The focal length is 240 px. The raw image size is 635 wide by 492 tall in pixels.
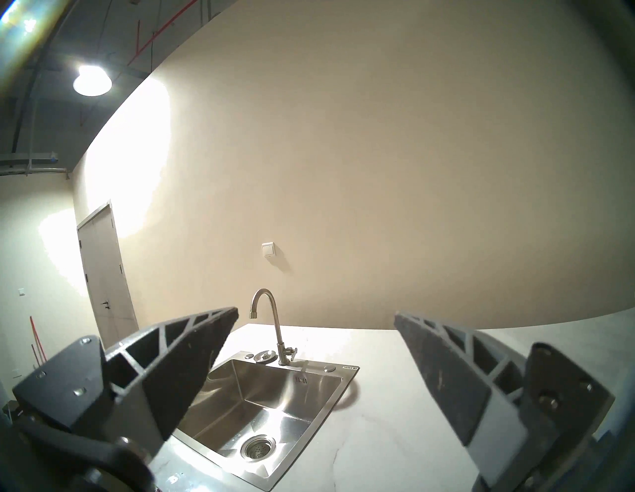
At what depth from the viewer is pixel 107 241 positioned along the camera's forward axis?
235.7 cm

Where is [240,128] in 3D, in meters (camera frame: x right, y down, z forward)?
(-0.447, -0.690, 1.380)

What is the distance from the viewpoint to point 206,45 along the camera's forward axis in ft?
4.687

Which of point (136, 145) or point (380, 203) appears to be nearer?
point (380, 203)

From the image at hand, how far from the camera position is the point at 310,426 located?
1.671 ft

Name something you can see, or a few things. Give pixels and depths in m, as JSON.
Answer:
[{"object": "steel sink", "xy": [271, 395], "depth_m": 0.829}, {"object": "tap", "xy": [277, 329], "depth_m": 0.819}]

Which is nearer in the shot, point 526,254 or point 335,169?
point 526,254

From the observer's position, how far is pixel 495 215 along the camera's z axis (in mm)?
910

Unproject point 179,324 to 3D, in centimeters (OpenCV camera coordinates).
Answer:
(-5.1, 3.0, 8.5)

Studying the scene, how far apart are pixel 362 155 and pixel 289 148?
15.58 inches

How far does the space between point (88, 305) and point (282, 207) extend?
3.626 m

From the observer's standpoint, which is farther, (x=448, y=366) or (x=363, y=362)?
(x=363, y=362)

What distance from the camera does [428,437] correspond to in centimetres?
41.2

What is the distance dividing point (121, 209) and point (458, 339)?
9.320 ft

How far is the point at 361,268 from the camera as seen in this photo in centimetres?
117.7

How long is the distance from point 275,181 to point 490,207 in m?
1.039

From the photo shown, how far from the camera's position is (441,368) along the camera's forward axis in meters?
0.075

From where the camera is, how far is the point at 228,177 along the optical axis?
1.463 metres
